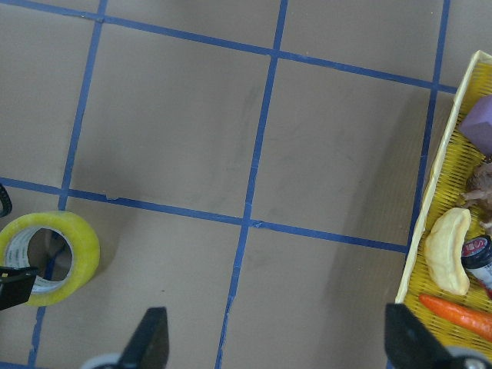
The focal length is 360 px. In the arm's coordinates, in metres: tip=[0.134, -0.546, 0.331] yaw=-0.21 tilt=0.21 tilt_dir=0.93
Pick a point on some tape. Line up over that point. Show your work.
Tape: at (48, 292)
Spot straight below the gripper: (238, 248)
Error right in the image ≈ -0.230 m
Error up in the image ≈ -0.042 m
Image right, in the arm's axes = (cos(yaw), sin(yaw)) = (cos(-0.21), sin(-0.21)) = (0.978, -0.208)
Image up, in the arm's axes = (-sin(yaw), cos(yaw)) = (0.208, 0.978)
Move = error right × image right + error up × image up = -0.230 × (0.978, -0.208) + (-0.042) × (0.208, 0.978) = (-0.234, 0.007) m
Goal = tip + move = (0.134, -0.546) + (-0.234, 0.007) = (-0.100, -0.539) m
Length of the move = √((-0.234)² + 0.007²) = 0.234 m
Lined up before moving (within 0.02 m)? 0.234 ≥ 0.02, so no
